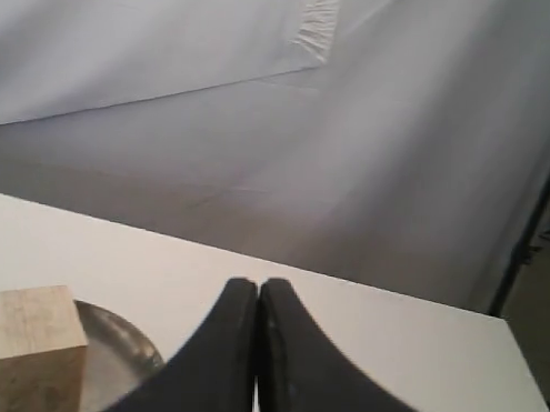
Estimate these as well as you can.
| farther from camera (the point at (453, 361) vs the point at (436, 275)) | point at (436, 275) |
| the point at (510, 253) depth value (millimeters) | 1218 |
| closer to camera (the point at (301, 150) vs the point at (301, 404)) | point at (301, 404) |
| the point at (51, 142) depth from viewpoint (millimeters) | 1183 |
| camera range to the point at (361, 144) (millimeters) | 1143 |
